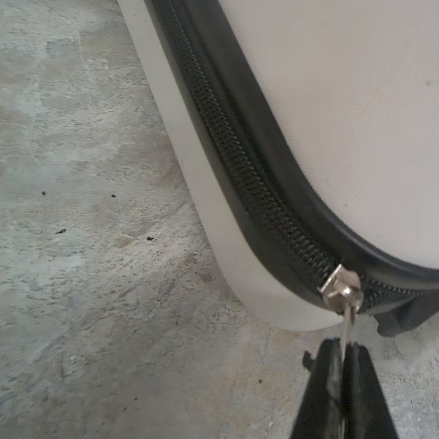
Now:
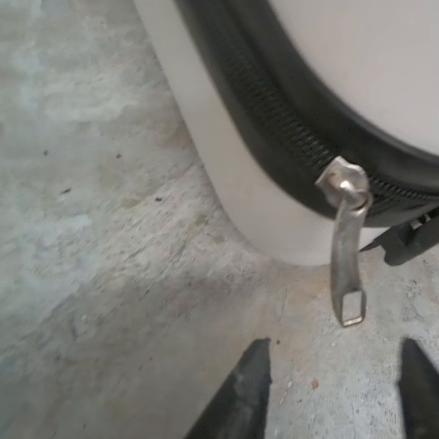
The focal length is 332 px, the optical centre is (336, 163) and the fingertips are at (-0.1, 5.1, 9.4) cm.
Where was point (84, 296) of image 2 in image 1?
[73, 336]
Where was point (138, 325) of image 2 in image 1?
[125, 365]
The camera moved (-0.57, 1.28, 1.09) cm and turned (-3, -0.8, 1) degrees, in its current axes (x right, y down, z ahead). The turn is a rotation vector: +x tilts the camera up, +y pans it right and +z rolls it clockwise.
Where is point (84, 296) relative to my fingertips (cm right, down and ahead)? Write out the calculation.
Same point in image 1: (73, 336)
Lens distortion: small, but non-square pixels can throw off triangulation
Depth ~ 13.9 cm
Right of the camera ~ -10.6 cm
Down from the camera ~ 5.2 cm
From the fingertips = (right, down, depth) - fingertips = (-10.6, 5.2, 13.9) - (-0.1, 5.1, 9.4) = (-10.5, 0.1, 4.5) cm
Between the fingers? no
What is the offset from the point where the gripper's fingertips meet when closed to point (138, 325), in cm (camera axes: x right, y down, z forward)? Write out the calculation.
Same point in image 1: (125, 365)
Lens distortion: small, but non-square pixels can throw off triangulation
Depth ~ 14.1 cm
Right of the camera ~ -8.4 cm
Down from the camera ~ 6.4 cm
From the fingertips = (right, down, depth) - fingertips = (-8.4, 6.4, 14.1) - (-0.1, 5.1, 9.4) = (-8.3, 1.3, 4.7) cm
Between the fingers? no
